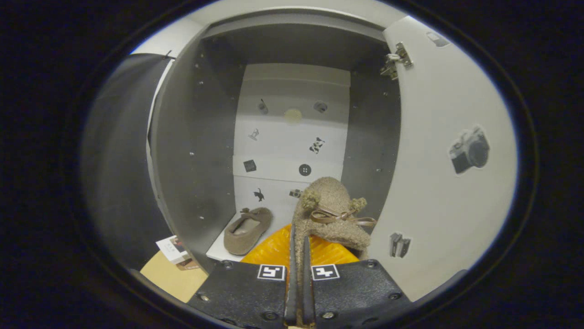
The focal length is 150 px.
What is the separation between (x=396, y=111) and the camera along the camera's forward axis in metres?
0.18

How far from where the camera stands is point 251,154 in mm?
424

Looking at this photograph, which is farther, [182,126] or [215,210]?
[215,210]

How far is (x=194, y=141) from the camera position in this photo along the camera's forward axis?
238 millimetres

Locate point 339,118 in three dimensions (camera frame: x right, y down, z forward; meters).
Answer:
(0.135, -0.152, 0.392)

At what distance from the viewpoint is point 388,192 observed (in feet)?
0.64

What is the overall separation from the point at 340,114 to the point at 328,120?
4.3 cm

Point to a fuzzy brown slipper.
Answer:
[331,215]

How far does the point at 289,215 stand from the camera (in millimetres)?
464

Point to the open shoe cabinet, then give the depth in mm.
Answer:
(196, 151), 247 mm

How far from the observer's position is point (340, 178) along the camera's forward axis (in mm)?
429

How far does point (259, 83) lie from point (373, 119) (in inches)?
13.42

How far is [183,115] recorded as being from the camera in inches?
7.45

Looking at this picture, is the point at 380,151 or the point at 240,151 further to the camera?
the point at 240,151

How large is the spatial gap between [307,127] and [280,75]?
0.680ft

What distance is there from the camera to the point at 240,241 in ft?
0.90

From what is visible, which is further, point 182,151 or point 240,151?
point 240,151

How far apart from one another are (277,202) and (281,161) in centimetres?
15.0

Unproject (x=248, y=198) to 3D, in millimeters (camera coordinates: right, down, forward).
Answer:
(-141, 126, 456)
